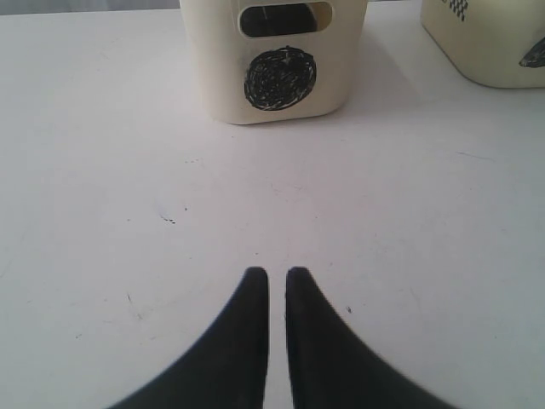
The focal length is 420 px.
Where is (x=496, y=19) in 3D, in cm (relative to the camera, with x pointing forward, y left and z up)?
(41.7, -22.2, 16.4)

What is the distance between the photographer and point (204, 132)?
1.340 ft

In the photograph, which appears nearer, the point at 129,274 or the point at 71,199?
the point at 129,274

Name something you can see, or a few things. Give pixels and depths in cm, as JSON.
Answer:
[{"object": "circle bin", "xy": [272, 60], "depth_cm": 36.0}]

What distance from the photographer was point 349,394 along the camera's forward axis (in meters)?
0.06

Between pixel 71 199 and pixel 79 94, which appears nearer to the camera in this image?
pixel 71 199

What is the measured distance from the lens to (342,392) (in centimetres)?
6.3

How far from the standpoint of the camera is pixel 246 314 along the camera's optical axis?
0.09m

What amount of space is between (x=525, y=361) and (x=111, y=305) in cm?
24.5

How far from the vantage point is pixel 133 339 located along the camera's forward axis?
24.6 centimetres

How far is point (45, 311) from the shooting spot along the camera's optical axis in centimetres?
26.0

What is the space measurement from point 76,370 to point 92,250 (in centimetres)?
8.6

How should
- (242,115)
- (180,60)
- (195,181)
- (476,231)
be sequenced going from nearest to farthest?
(476,231)
(195,181)
(242,115)
(180,60)

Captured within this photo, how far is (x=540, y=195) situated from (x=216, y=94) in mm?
287

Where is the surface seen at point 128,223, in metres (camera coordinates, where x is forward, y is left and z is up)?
(0.316, 0.107, -0.029)

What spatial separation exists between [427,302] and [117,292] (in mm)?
197

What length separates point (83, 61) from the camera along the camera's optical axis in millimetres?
522

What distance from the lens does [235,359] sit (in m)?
0.08
